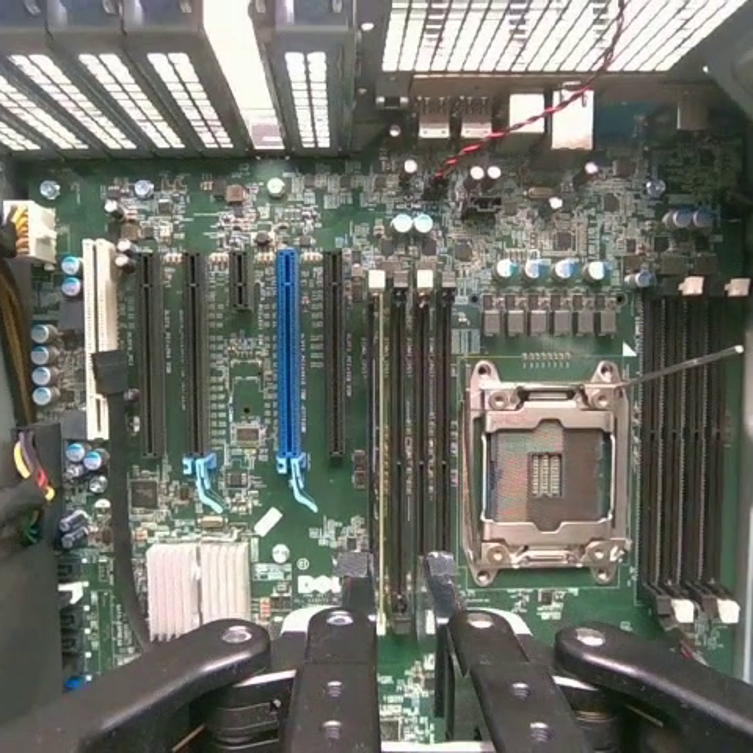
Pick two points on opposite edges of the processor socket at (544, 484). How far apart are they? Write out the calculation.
True span: about 8.4 cm
Edge pixels: (543, 382), (545, 566)
Span in the image = sqrt((545 - 543)^2 + (566 - 382)^2) = 184 px
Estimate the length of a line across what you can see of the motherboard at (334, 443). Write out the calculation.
True span: about 31.0 cm
Edge pixels: (67, 467), (739, 408)
Span in the image = sqrt((739 - 67)^2 + (467 - 408)^2) = 675 px
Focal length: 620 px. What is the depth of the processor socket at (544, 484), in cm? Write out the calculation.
Depth = focal length * true span / span in the image = 620 * 8.4 / 184 = 28.3 cm
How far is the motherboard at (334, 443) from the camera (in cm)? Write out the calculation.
Depth = focal length * true span / span in the image = 620 * 31.0 / 675 = 28.5 cm
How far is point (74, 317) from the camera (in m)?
0.273
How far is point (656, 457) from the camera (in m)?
0.282
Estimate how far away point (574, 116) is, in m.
0.247
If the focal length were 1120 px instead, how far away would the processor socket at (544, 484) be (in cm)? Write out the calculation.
Depth = focal length * true span / span in the image = 1120 * 8.4 / 184 = 51.1 cm
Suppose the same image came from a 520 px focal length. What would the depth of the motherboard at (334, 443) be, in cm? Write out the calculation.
Depth = focal length * true span / span in the image = 520 * 31.0 / 675 = 23.9 cm
